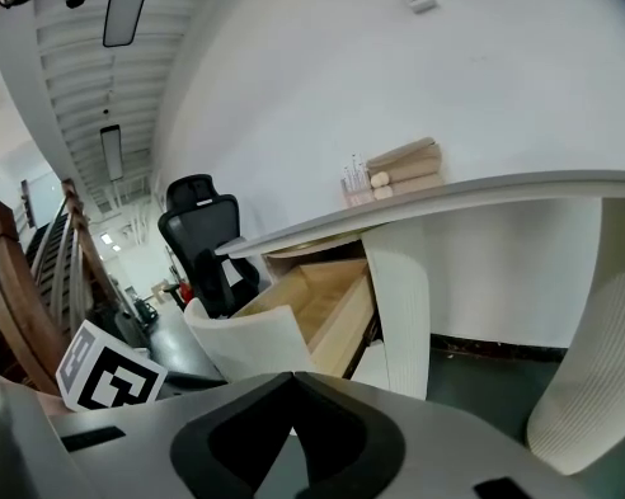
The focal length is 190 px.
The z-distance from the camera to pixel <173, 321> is 89.1 in.
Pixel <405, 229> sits 12.3 in from the camera.
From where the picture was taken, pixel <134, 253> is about 152.1 in away.
